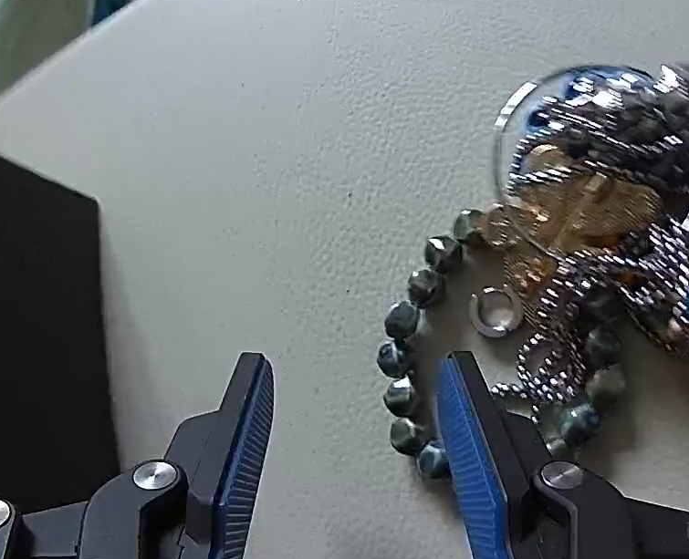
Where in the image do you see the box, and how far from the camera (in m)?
[30,321], 0.154 m

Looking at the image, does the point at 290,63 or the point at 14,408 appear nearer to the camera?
the point at 14,408

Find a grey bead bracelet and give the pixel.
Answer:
(409, 330)

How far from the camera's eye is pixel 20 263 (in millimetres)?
155

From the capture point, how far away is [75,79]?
222mm

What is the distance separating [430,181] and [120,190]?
116mm

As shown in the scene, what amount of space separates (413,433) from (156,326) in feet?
0.296

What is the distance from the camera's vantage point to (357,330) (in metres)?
0.144

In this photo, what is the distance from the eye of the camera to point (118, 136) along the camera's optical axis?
0.654 ft

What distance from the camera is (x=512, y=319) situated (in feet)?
0.421

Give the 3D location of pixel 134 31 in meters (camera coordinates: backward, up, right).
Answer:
(-0.211, 0.104, -0.090)

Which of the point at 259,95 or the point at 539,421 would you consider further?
the point at 259,95

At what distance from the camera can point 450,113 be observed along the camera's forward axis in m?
0.144

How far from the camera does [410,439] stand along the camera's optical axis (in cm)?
12.7

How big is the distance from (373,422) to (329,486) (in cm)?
2.1

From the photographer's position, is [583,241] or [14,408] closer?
[583,241]

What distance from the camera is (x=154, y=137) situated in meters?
0.190

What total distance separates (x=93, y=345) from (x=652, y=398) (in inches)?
6.55

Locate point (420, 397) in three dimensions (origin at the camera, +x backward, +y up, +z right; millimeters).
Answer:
(-134, -29, 18)
